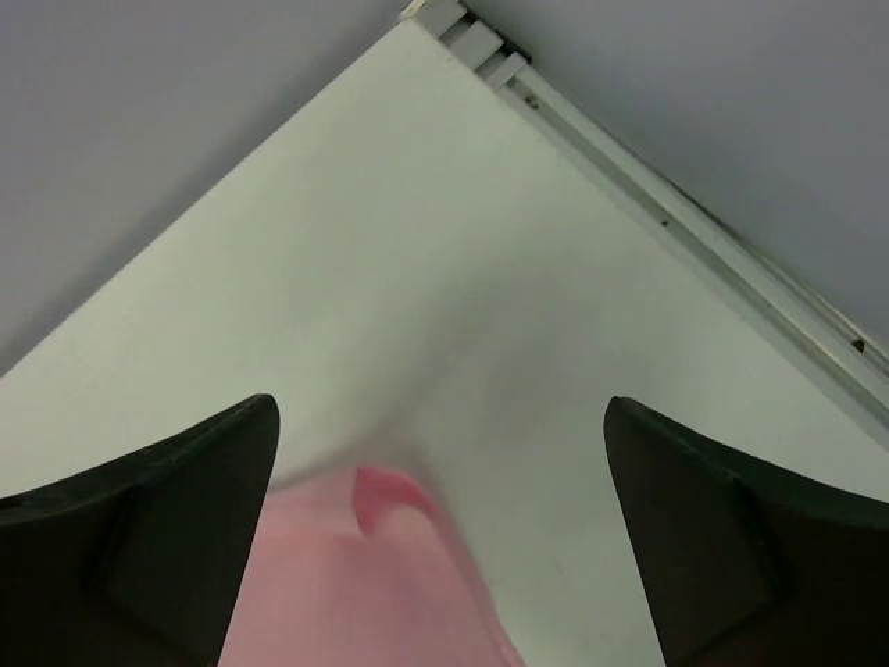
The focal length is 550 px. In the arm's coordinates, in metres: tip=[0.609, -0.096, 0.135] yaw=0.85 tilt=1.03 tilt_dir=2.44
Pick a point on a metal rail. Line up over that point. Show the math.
Metal rail: at (667, 209)
Going straight down, the gripper lands at: (442, 410)
Gap right in the image ≈ 0.122 m
Gap up in the image ≈ 0.110 m
Image right, in the arm's axes = (cos(yaw), sin(yaw)) = (cos(0.85), sin(0.85)) = (0.660, 0.751)
Image up, in the arm's axes = (-sin(yaw), cos(yaw)) = (-0.751, 0.660)
Move = gap right × image right + gap up × image up = 0.122 × (0.660, 0.751) + 0.110 × (-0.751, 0.660) = (-0.002, 0.164) m
Target = tip + move = (0.609, -0.096) + (-0.002, 0.164) = (0.607, 0.068) m
Distance to move = √((-0.002)² + 0.164²) = 0.164 m
Lined up to begin with (within 0.02 m)? 0.164 ≥ 0.02, so no
